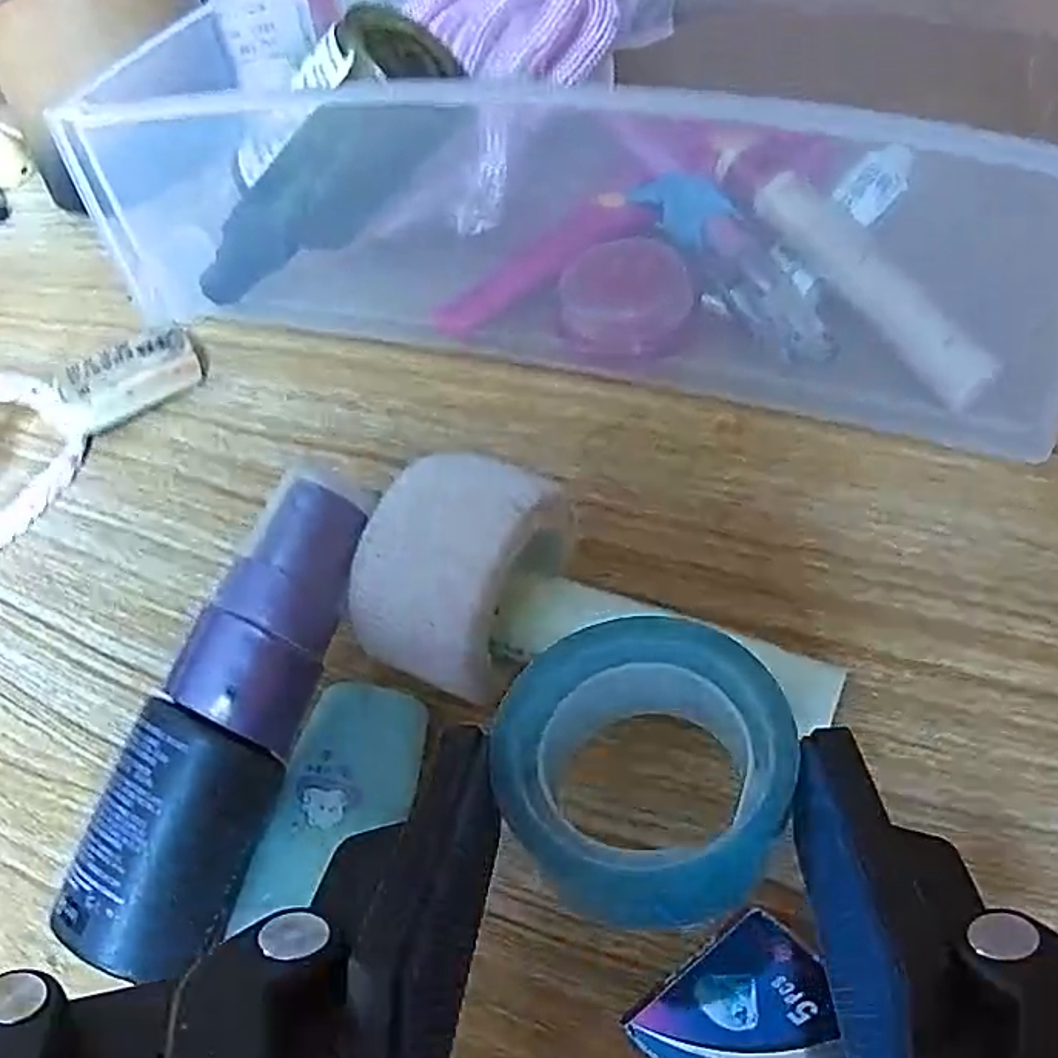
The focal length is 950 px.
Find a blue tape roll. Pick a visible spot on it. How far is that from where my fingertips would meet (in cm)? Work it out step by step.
Where the fingertips would meet: pixel (645, 788), depth ≈ 12.9 cm
Blue tape roll: pixel (652, 666), depth ≈ 12.2 cm
Ahead = object depth - fingertip depth = 12.2 - 12.9 = -0.7 cm
Right of the fingertips ≈ 0.1 cm
Down from the fingertips ≈ -1.8 cm
Distance = √(ahead² + right² + down²) = √((-0.7)² + 0.1² + (-1.8)²) = 1.9 cm
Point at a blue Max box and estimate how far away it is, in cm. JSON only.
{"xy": [746, 1034], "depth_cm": 11.7}
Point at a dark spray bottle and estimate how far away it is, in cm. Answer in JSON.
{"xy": [147, 895], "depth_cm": 11.8}
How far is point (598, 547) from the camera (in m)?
0.187
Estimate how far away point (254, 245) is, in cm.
21.9
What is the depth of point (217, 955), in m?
0.071
